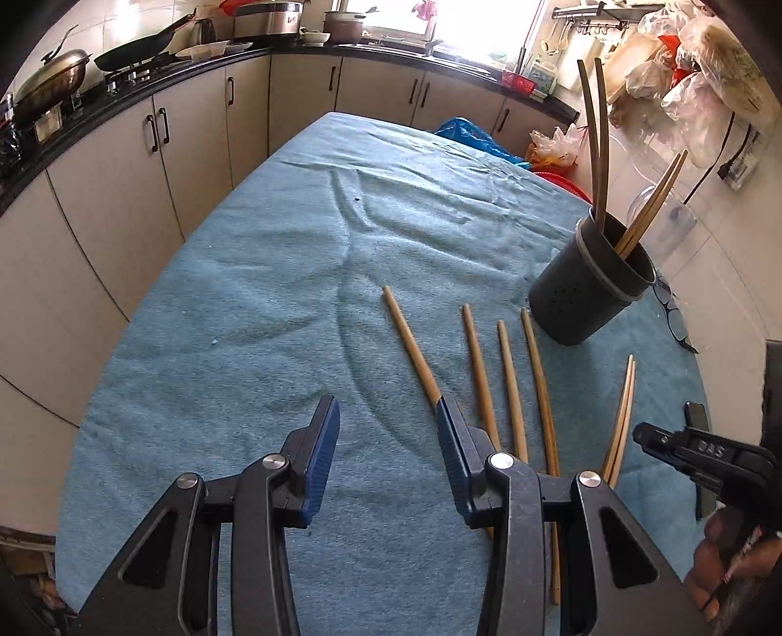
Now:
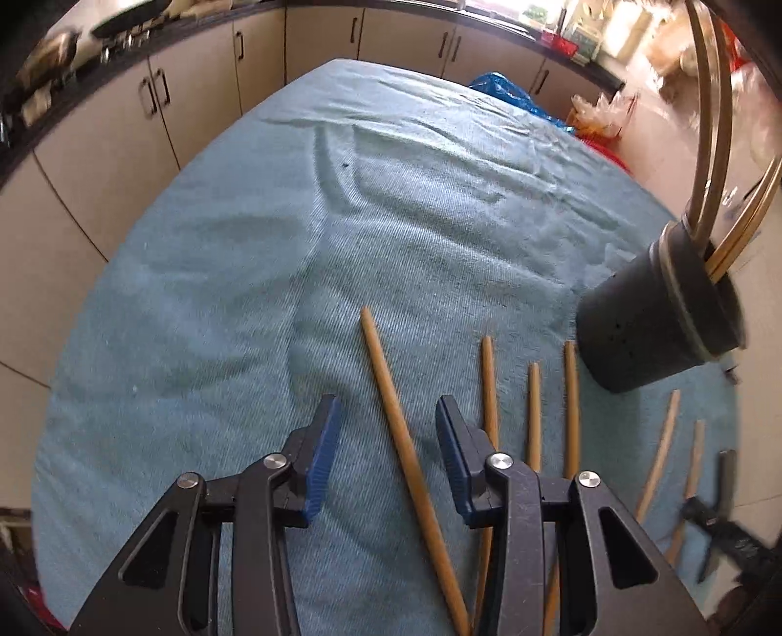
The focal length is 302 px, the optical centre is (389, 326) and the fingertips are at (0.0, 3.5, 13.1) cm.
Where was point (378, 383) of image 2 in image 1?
[399, 329]
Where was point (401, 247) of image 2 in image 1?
[403, 252]
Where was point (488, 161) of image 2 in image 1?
[457, 195]
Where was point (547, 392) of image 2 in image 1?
[513, 342]
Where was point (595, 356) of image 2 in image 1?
[544, 317]
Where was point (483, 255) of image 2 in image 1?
[457, 257]
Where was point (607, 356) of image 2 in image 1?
[553, 315]
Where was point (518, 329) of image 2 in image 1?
[487, 302]
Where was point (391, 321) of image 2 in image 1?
[402, 295]
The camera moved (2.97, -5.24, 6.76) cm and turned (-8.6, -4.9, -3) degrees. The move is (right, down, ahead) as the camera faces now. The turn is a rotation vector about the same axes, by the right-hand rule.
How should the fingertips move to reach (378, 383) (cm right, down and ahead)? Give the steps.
In image 1: (399, 329)
Lens distortion: small
Without the rotation = (399, 329) rotated by (8.6, 4.9, 3) degrees = (426, 284)
Shift in y = 284 - 383 = -99 px
Pixels from centre = 284 - 326 = -42 px
Depth = (focal length * move down - pixels from centre * move ahead) / shift = (302 * (-5.24) - (-42) * 6.76) / (-99) = (-1582.48 - (-283.92)) / (-99) = -1298.56 / (-99) = 13.1 cm
Right of the camera = (x - centre x) * depth / focal length = (378 - 389) * 13.1 / 302 = -0.5 cm
Down from the camera = (y - centre y) * depth / focal length = (383 - 326) * 13.1 / 302 = 2.5 cm
Offset = (right, down, depth) - fingertips = (-0.5, 2.5, 13.1) - (0.0, 3.5, 13.1) = (-0.5, -1.0, 0.0) cm
Between the fingers? yes
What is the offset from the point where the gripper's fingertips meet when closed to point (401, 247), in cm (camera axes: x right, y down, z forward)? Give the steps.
In image 1: (403, 252)
Lens distortion: small
Without the rotation = (403, 252) rotated by (8.6, 4.9, 3) degrees = (436, 202)
Shift in y = 202 - 247 = -45 px
Pixels from centre = 202 - 326 = -124 px
Depth = (focal length * move down - pixels from centre * move ahead) / shift = (302 * (-5.24) - (-124) * 6.76) / (-45) = (-1582.48 - (-838.24)) / (-45) = -744.24 / (-45) = 16.5 cm
Right of the camera = (x - centre x) * depth / focal length = (401 - 389) * 16.5 / 302 = 0.7 cm
Down from the camera = (y - centre y) * depth / focal length = (247 - 326) * 16.5 / 302 = -4.3 cm
Offset = (right, down, depth) - fingertips = (0.7, -4.3, 16.5) - (0.0, 3.5, 13.1) = (0.7, -7.8, 3.4) cm
Between the fingers? no
